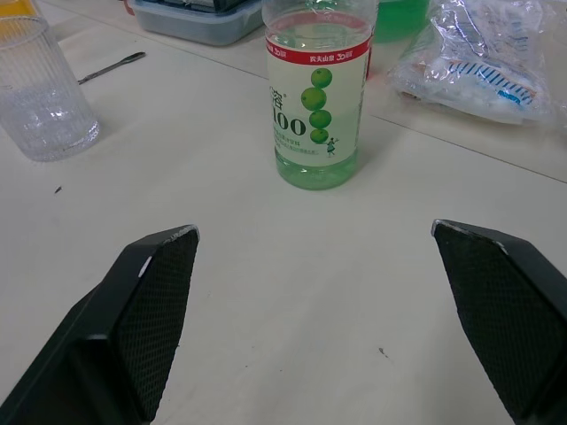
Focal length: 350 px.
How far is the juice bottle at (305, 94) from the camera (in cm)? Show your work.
Real span ≈ 5.8 cm
Endpoints: (271, 94), (362, 94)
Span in the image = 362 − 271 = 91 px
Depth = focal length × real span ÷ span in the image = 350 × 5.8 ÷ 91 = 22.3 cm
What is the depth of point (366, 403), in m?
0.160
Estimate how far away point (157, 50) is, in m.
0.442
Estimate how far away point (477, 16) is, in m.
0.340
